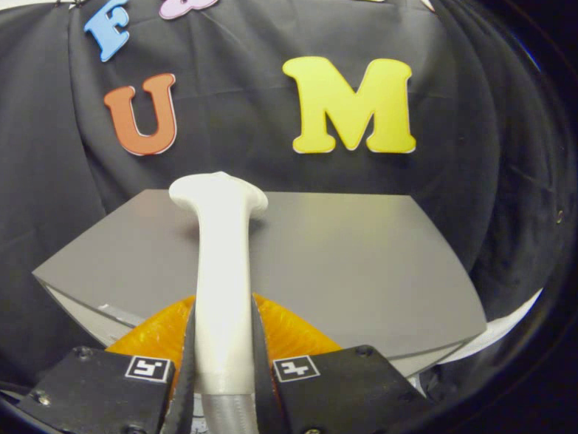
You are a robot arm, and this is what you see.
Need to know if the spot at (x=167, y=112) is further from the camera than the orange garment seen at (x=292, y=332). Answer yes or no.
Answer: Yes.
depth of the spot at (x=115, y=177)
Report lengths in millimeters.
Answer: Approximately 673 mm.
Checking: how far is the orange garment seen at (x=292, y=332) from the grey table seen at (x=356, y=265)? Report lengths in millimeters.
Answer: Approximately 163 mm.
